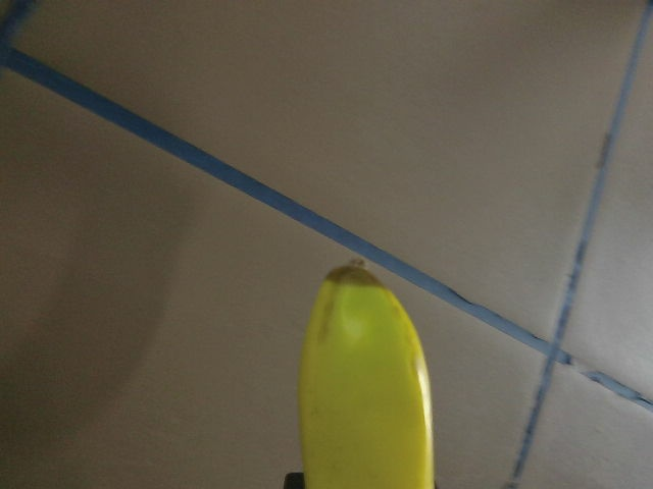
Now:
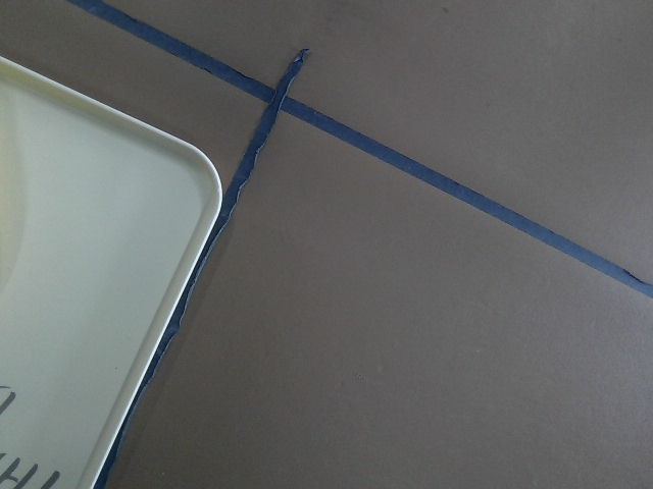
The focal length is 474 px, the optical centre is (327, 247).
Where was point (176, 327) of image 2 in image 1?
out of view
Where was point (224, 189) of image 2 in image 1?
out of view
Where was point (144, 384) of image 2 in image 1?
out of view
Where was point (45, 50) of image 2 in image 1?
out of view
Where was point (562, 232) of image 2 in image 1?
[289, 202]
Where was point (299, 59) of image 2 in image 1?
out of view
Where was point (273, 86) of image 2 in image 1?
out of view
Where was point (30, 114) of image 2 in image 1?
out of view
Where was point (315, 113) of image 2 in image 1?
out of view
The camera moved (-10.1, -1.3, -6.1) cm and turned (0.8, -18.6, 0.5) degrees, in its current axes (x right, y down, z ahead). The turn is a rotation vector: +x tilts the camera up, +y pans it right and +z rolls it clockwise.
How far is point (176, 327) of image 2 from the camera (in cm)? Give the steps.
In image 1: out of view, so can't triangulate
Estimated depth ≈ 30.6 cm
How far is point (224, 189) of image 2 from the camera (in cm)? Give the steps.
In image 1: out of view, so can't triangulate
Estimated depth ≈ 30.9 cm
